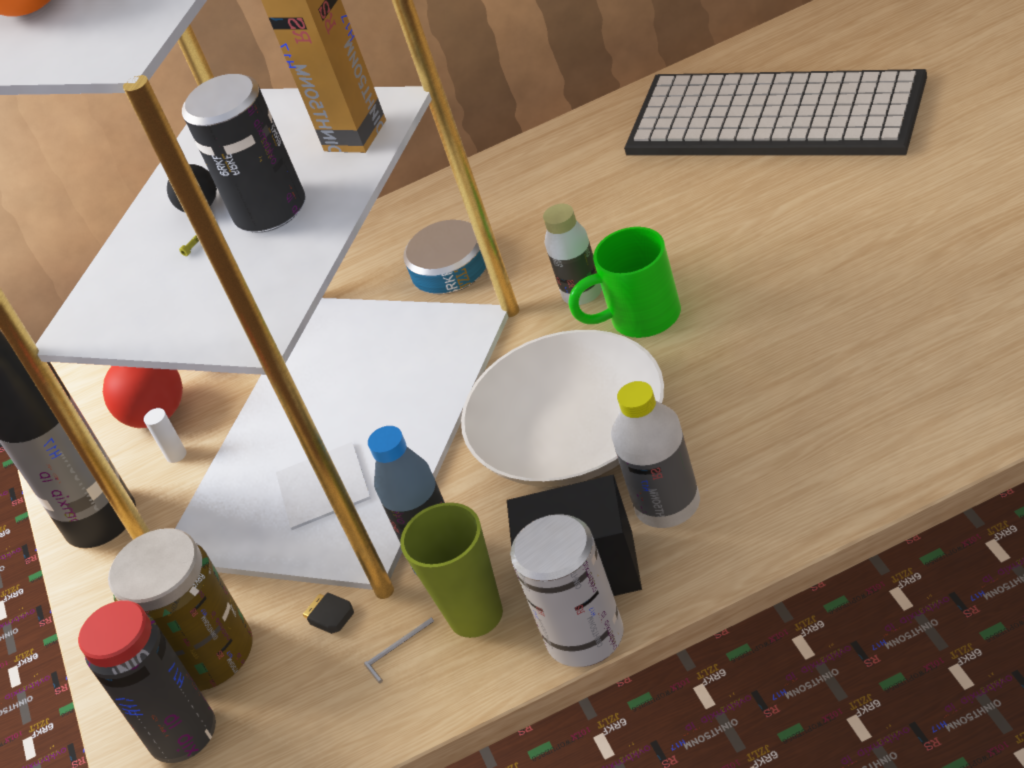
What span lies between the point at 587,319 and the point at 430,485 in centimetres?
29.1

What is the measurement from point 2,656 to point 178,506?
3.948 ft

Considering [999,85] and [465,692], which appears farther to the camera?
[999,85]

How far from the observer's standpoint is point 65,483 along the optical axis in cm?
160.7

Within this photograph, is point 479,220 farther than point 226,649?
Yes

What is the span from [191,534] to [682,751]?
91.1 centimetres

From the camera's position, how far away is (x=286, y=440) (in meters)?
1.692

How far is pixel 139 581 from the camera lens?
1.435 metres

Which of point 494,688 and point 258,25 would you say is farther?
point 258,25

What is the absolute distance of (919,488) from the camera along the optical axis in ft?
4.791

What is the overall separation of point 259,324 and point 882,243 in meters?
0.671

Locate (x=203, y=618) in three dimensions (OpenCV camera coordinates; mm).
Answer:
(-257, 195, 1451)

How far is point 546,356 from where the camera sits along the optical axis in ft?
5.412

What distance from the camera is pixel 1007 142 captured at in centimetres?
174.1

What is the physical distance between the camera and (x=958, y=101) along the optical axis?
71.11 inches

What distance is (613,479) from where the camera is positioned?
145.0 centimetres

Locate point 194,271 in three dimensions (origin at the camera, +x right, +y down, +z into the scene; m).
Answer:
(-0.266, -0.094, 1.460)
